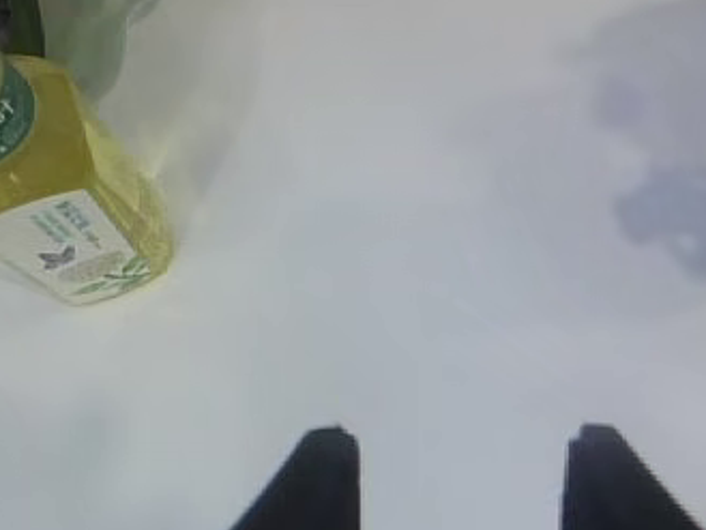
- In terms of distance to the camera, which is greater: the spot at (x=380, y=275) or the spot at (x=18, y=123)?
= spot at (x=380, y=275)
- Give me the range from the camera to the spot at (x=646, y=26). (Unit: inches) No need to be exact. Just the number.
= 21
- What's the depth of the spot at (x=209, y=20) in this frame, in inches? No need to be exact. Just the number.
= 21
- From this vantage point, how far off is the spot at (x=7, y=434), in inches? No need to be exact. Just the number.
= 19
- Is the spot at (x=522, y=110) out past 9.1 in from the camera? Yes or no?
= Yes.
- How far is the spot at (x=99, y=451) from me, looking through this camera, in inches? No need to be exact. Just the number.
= 19
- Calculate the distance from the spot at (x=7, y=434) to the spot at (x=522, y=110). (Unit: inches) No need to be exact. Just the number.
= 11
